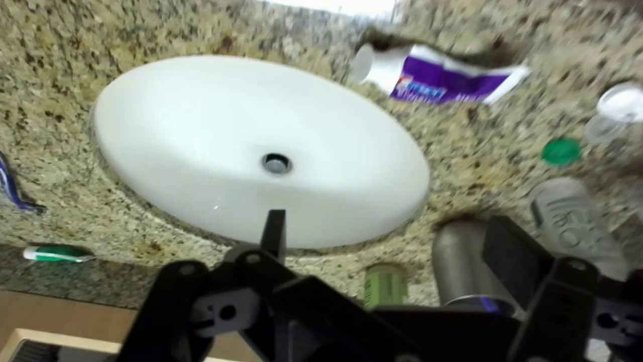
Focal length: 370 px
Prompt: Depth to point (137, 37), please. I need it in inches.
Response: Close to 13.0 inches.

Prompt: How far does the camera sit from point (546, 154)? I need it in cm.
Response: Point (546, 154) sits about 38.3 centimetres away.

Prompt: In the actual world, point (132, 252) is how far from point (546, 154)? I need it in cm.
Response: Somewhere around 64.3 centimetres.

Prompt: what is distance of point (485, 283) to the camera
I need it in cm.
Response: Looks like 40.1 centimetres.

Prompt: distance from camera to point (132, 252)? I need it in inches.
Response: Estimated at 25.6 inches.

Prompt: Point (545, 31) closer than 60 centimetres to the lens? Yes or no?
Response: yes

